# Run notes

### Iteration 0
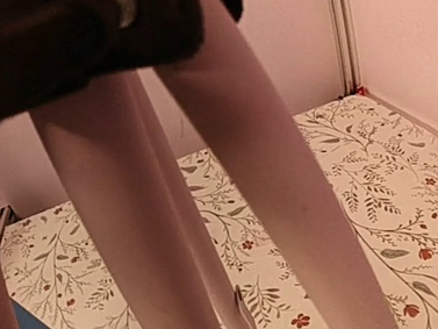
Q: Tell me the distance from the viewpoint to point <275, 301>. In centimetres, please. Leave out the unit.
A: 37.3

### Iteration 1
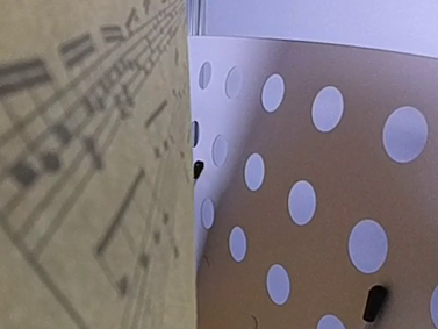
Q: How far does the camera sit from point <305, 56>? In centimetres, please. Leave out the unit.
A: 17.5
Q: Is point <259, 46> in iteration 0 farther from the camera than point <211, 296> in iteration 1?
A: Yes
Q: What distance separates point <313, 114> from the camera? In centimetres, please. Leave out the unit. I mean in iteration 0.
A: 69.2

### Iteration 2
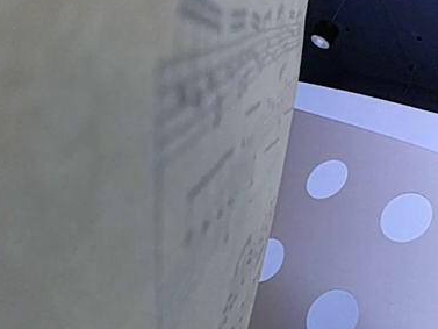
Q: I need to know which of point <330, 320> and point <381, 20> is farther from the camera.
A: point <381, 20>
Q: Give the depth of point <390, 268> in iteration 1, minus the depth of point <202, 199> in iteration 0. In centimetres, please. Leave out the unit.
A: -42.5

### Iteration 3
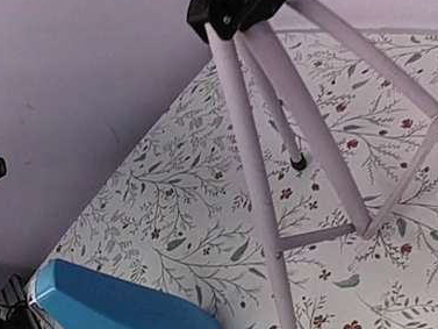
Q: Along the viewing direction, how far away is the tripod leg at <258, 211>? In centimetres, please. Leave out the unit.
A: 24.6
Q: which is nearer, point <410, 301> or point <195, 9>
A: point <195, 9>
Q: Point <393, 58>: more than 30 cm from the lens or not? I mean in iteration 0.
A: Yes

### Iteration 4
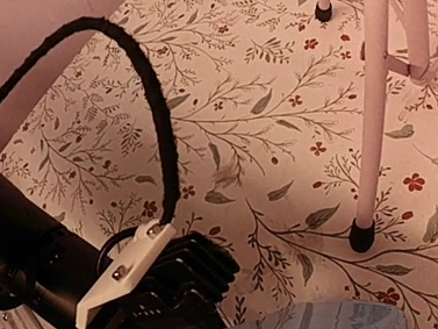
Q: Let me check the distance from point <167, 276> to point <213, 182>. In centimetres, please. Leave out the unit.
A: 24.4

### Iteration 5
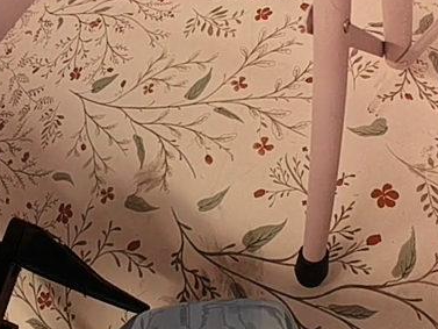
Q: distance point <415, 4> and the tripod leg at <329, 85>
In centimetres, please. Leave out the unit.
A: 22.5
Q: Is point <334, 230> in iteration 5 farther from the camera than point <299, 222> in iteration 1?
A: Yes
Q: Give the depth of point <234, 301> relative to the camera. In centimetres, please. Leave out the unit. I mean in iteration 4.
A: 31.5
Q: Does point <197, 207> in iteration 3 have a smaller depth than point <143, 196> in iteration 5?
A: No
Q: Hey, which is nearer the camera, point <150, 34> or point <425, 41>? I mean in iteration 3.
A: point <425, 41>
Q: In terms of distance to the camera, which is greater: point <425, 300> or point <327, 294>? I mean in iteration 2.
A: point <327, 294>
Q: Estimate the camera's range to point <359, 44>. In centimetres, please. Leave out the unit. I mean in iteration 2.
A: 352.2
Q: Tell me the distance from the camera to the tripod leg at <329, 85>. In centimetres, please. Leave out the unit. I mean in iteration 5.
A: 13.8
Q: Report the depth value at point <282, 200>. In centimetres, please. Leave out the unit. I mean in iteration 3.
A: 48.4
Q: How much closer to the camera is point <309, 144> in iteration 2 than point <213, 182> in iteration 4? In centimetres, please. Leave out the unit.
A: 21.5
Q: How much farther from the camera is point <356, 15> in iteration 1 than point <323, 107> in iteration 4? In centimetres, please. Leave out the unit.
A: 15.9
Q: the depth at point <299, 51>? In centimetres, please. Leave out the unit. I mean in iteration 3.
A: 68.1
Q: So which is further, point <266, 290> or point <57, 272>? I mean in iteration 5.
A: point <266, 290>
